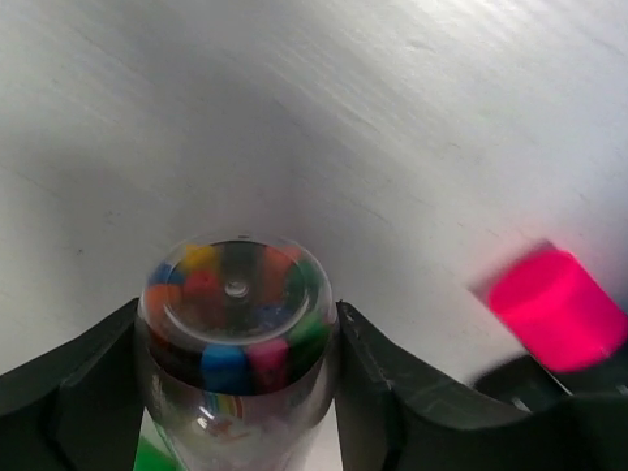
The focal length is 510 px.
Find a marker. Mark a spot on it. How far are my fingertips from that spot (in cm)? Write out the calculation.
Where the fingertips would meet: at (241, 312), depth ≈ 14.9 cm
Marker: at (549, 302), depth ≈ 13.6 cm
Ahead = object depth − fingertip depth = 13.6 − 14.9 = -1.3 cm
Right of the fingertips ≈ 8.3 cm
Down from the fingertips ≈ -0.4 cm
Total distance = √(ahead² + right² + down²) = √((-1.3)² + 8.3² + (-0.4)²) = 8.4 cm
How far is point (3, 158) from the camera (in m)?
0.14
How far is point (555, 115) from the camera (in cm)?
12.4
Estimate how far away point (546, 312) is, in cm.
13.8
